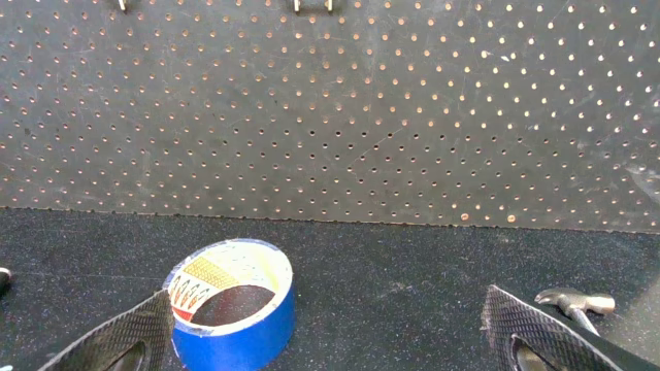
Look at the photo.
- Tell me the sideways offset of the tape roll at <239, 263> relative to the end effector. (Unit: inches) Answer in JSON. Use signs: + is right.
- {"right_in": -3.0}
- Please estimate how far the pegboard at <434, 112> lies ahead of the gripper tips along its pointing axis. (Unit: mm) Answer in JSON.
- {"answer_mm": 243}
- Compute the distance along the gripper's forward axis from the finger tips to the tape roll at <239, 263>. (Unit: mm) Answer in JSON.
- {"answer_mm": 144}
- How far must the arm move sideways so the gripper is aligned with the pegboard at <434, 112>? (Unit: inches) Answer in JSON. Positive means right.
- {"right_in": 3.8}
